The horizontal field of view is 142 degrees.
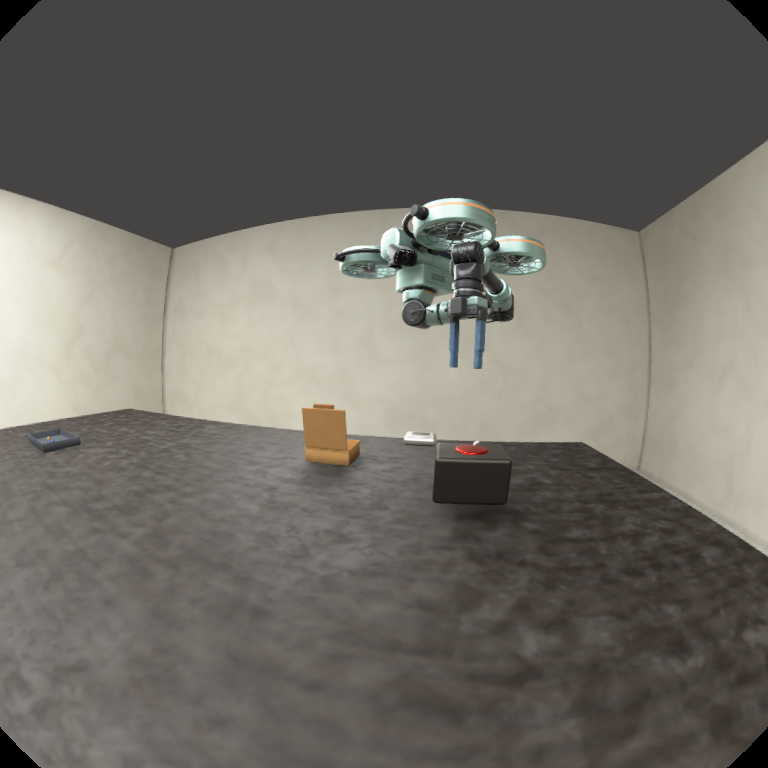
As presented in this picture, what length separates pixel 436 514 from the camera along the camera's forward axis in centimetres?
57.5

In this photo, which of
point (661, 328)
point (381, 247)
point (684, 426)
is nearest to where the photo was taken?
point (381, 247)

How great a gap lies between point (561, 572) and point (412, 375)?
2.637m

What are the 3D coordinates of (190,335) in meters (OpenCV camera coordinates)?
(-2.480, -0.622, 3.416)

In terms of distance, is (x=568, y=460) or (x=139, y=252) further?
(x=139, y=252)

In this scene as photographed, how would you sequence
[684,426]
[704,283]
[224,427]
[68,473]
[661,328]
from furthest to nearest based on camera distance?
[661,328] → [684,426] → [704,283] → [224,427] → [68,473]

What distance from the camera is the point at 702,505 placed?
145.1 cm

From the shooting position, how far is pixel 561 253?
2.613 m

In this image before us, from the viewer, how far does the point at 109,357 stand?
2626 mm

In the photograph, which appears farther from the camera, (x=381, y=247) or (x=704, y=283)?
(x=704, y=283)

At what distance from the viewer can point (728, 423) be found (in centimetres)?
130.0

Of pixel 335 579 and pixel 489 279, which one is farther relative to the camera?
pixel 489 279

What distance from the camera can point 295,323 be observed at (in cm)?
314.0

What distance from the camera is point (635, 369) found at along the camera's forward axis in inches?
99.63

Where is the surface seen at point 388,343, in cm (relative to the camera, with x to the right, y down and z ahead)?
(4.3, -39.1, 298.1)

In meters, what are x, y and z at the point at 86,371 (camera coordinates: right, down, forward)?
(-3.278, -0.138, 2.302)

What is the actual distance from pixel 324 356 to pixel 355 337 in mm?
375

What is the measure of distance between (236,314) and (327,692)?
12.050 ft

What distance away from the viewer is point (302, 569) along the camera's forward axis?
0.381 m

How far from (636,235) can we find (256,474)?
4.081 meters

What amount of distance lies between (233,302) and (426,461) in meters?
3.242

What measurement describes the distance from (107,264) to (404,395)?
148.65 inches

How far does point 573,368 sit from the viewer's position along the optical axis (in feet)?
8.763
